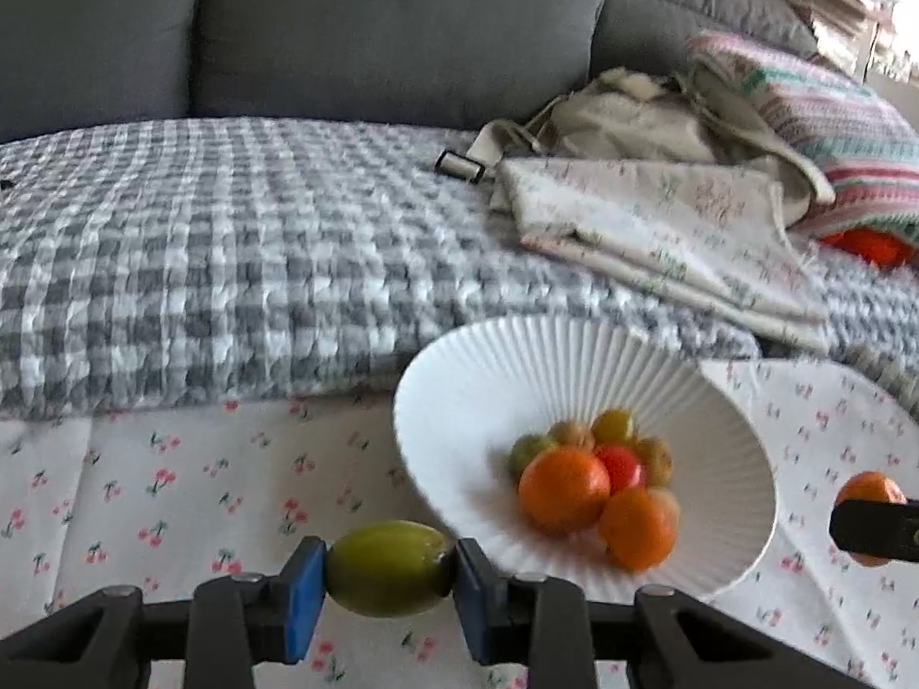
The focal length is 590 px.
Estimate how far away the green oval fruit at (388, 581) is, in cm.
15.2
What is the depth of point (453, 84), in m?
0.70
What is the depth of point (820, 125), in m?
0.49
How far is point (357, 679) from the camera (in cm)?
22.3
